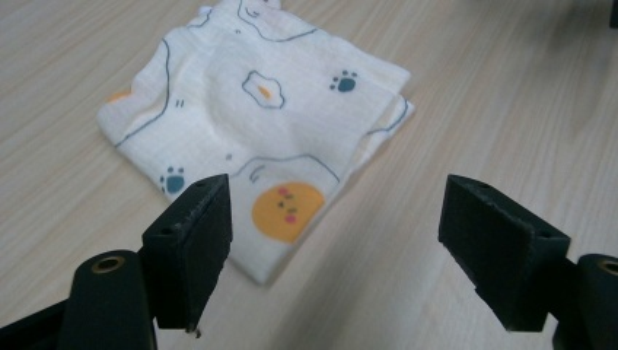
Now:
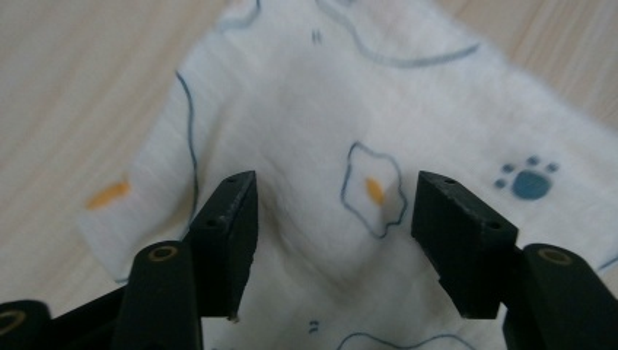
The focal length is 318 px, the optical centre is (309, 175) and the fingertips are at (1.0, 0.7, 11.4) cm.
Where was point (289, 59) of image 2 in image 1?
[222, 37]
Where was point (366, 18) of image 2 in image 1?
[264, 22]
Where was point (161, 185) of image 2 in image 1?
[149, 88]
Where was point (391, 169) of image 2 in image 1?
[276, 84]
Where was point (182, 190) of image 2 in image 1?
[161, 89]
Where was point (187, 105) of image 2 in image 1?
[166, 54]
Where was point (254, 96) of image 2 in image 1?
[201, 52]
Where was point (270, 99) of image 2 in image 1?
[210, 53]
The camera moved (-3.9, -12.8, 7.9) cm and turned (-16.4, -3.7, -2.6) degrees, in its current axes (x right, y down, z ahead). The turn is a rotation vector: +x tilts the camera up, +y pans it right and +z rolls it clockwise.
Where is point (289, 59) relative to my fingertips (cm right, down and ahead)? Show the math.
Same point in image 1: (222, 37)
Lens distortion: small
Without the rotation = (222, 37) rotated by (16.4, 3.7, 2.6) degrees = (239, -91)
Disparity in y = -91 − 59 = -150 px
Pixels from centre = -91 − 175 = -266 px
Depth = (focal length × move down − pixels from centre × move ahead) / disparity = (318 × (-12.8) − (-266) × 7.9) / (-150) = (-4070.4 − (-2101.4)) / (-150) = -1969 / (-150) = 13.1 cm
Right of the camera = (x − centre x) × depth / focal length = (289 − 309) × 13.1 / 318 = -0.8 cm
Down from the camera = (y − centre y) × depth / focal length = (59 − 175) × 13.1 / 318 = -4.8 cm
Offset = (right, down, depth) − fingertips = (-0.8, -4.8, 13.1) − (1.0, 0.7, 11.4) = (-1.8, -5.5, 1.7) cm
Between the fingers? no
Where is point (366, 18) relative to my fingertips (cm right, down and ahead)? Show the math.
Same point in image 1: (264, 22)
Lens distortion: small
Without the rotation = (264, 22) rotated by (16.4, 3.7, 2.6) degrees = (288, -112)
Disparity in y = -112 − 18 = -130 px
Pixels from centre = -112 − 175 = -287 px
Depth = (focal length × move down − pixels from centre × move ahead) / disparity = (318 × (-12.8) − (-287) × 7.9) / (-130) = (-4070.4 − (-2267.3)) / (-130) = -1803.1 / (-130) = 13.9 cm
Right of the camera = (x − centre x) × depth / focal length = (366 − 309) × 13.9 / 318 = 2.5 cm
Down from the camera = (y − centre y) × depth / focal length = (18 − 175) × 13.9 / 318 = -6.9 cm
Offset = (right, down, depth) − fingertips = (2.5, -6.9, 13.9) − (1.0, 0.7, 11.4) = (1.5, -7.6, 2.5) cm
Between the fingers? no
